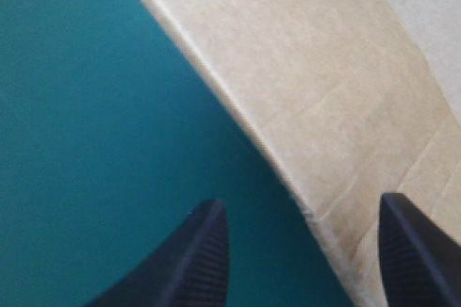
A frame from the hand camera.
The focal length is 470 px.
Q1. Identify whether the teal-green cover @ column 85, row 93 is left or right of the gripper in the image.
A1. left

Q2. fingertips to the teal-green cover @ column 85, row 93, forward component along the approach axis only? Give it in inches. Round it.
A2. 5

